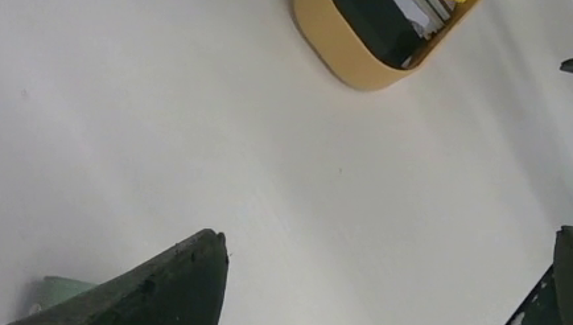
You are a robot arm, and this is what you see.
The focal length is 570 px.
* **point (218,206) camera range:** 33.0 cm
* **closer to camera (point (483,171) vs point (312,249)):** point (312,249)
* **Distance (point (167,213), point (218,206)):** 2.9 cm
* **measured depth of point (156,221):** 31.0 cm
